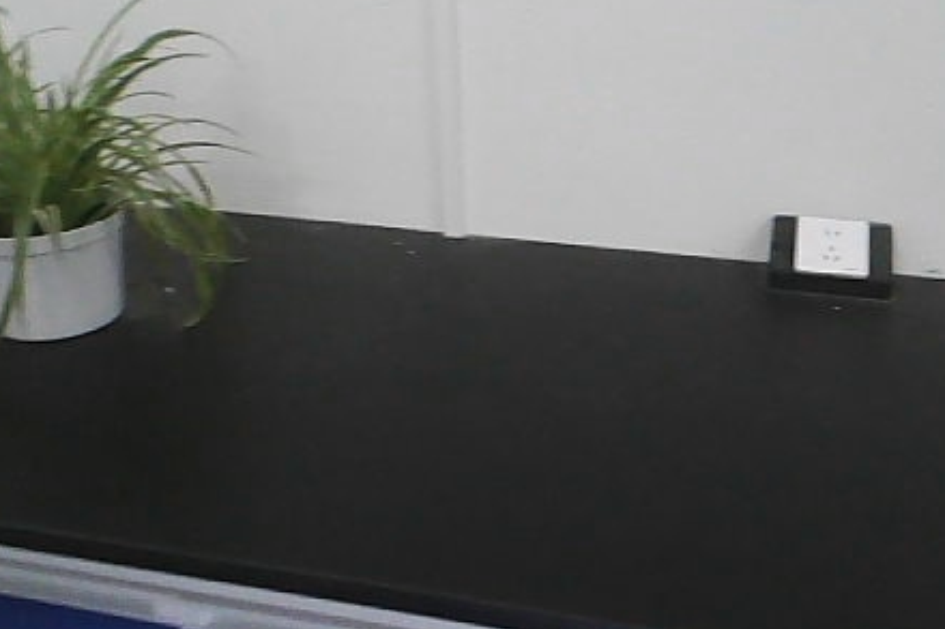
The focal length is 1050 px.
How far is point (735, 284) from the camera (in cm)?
133.3
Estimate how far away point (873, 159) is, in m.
1.309
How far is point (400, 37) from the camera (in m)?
1.362
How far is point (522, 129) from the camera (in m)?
1.378
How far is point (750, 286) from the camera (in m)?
1.301
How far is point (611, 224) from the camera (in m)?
1.406
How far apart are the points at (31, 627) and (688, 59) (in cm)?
94.5
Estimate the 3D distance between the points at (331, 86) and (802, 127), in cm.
61.5
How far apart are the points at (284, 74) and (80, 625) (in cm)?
78.7
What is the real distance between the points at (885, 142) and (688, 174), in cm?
24.2
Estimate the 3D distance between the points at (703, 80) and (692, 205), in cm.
15.9
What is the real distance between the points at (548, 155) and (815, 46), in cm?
35.7
